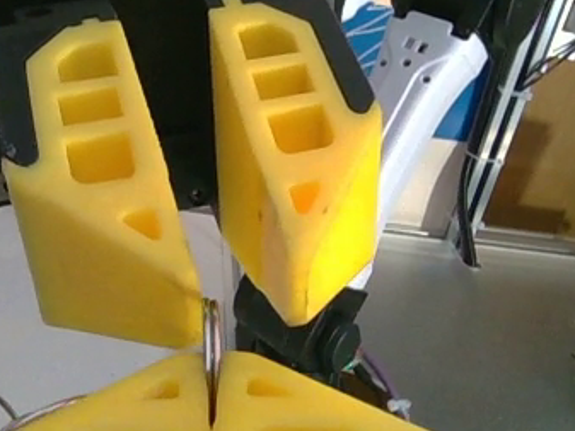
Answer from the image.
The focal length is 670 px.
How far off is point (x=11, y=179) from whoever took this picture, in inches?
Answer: 4.1 in
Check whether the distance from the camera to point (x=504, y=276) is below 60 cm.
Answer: Nope
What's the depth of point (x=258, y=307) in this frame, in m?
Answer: 0.486 m
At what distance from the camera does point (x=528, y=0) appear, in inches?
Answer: 17.7 in
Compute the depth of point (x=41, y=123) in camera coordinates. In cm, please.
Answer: 11.0 cm
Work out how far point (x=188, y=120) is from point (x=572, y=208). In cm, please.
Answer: 107.1 cm
